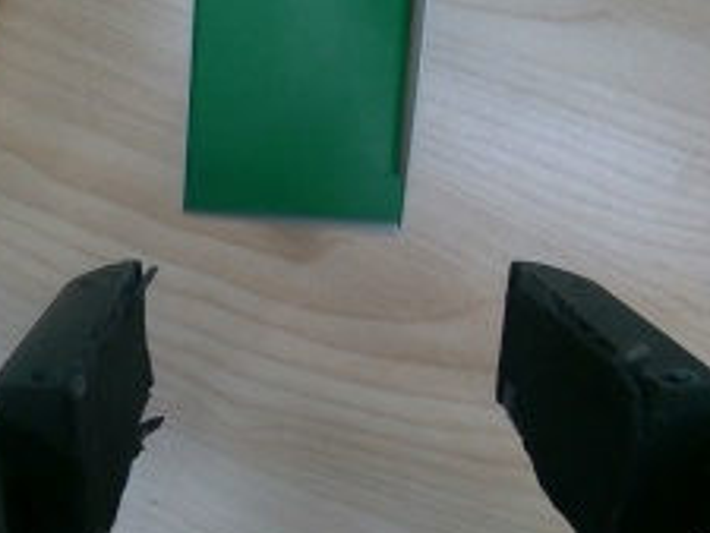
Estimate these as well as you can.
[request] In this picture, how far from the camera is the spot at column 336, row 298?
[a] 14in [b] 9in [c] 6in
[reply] b
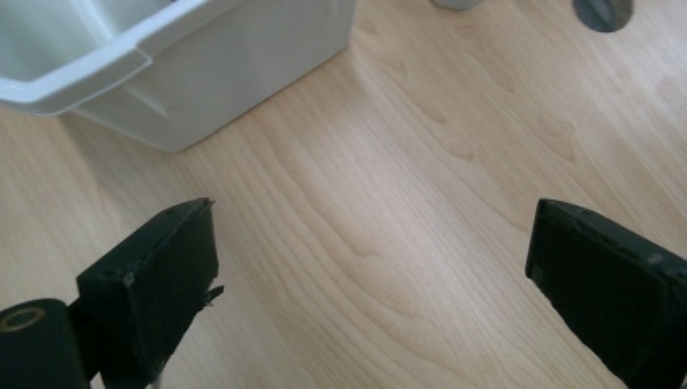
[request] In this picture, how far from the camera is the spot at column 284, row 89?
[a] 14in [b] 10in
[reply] b
